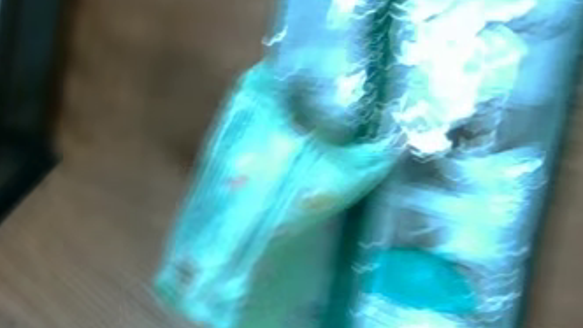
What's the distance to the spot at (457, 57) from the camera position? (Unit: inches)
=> 8
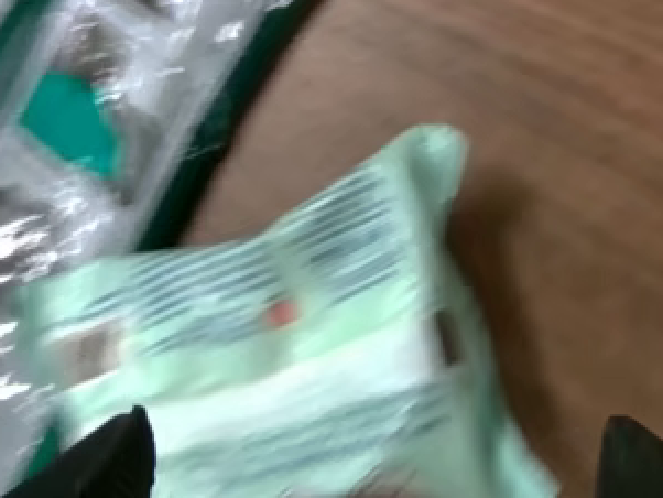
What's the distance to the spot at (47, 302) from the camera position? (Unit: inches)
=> 7
